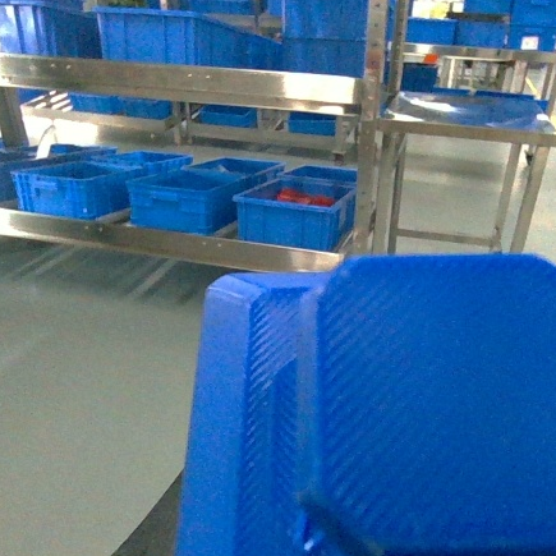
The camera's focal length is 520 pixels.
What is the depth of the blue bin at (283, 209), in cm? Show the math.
Real size ≈ 37.7 cm
Edge pixels: (238, 204), (347, 218)
Size in the image = √((347 - 238)² + (218 - 204)²) = 110 px
Distance = focal length · real size / size in the image = 520 · 37.7 / 110 = 178.2 cm
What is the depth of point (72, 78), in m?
1.607
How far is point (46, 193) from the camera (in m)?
1.881
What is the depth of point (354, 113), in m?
1.536
